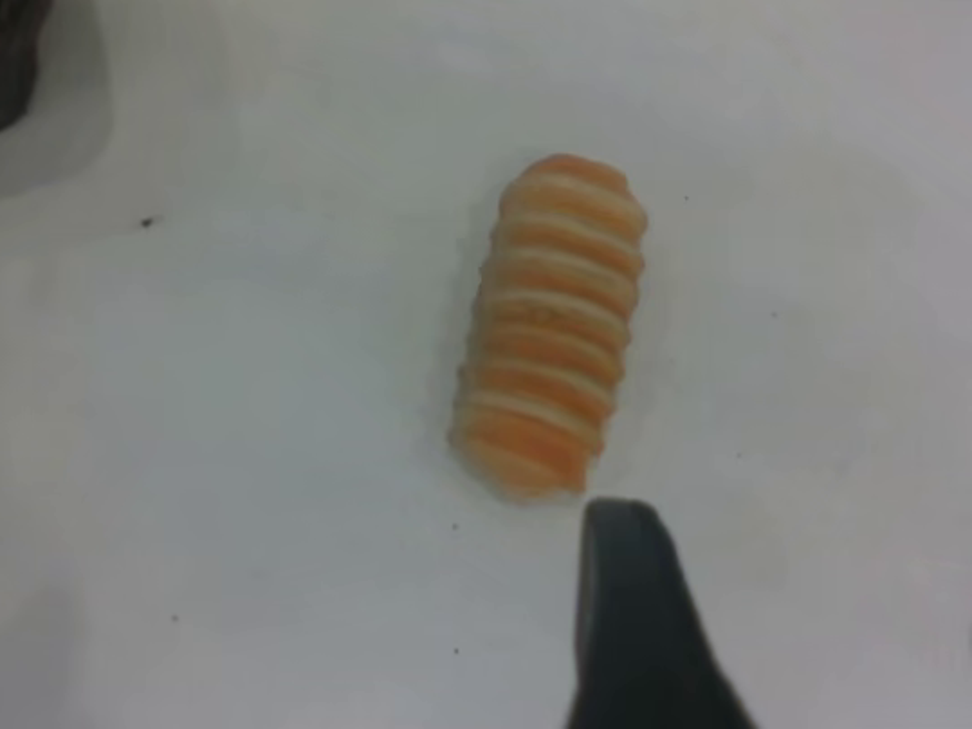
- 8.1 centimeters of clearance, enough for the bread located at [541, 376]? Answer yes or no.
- Yes
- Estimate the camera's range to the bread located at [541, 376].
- The camera is separated from the bread located at [541, 376] by 411 millimeters.
